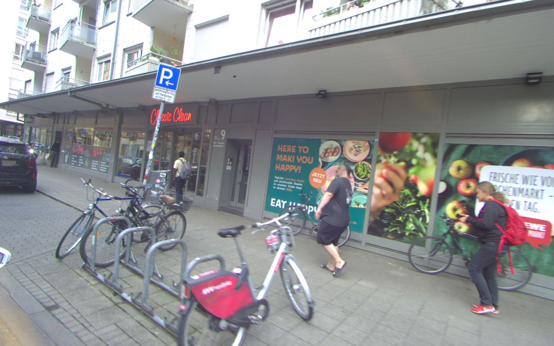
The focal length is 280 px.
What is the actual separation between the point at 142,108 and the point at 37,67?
13588mm

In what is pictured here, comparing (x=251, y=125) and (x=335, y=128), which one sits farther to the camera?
(x=251, y=125)

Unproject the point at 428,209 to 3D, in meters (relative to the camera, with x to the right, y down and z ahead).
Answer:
(2.87, 0.53, 5.45)

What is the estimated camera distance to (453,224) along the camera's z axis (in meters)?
4.57

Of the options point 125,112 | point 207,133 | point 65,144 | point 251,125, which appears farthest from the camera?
point 65,144

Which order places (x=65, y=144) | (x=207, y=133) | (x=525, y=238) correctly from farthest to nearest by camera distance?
(x=65, y=144) → (x=207, y=133) → (x=525, y=238)

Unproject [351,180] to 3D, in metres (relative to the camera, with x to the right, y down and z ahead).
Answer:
(1.14, 0.00, 4.46)

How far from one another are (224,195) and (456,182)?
20.7 ft

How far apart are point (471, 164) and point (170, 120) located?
9.45 metres

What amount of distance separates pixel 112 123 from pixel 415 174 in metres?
13.6

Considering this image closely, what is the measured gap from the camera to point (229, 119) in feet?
29.0

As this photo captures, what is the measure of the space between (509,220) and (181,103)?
9.86 meters

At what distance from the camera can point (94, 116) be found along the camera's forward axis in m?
15.1

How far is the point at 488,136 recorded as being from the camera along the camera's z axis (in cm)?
498

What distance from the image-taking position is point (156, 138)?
1193 cm

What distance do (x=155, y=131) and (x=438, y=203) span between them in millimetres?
10761

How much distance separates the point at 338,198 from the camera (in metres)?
4.39

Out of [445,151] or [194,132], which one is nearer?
[445,151]

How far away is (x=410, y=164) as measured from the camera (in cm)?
567

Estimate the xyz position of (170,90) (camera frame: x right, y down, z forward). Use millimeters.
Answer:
(-2031, -1638, 5392)

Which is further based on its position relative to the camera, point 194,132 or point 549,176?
point 194,132

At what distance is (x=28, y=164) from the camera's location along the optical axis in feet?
27.1

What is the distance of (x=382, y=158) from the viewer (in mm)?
6008
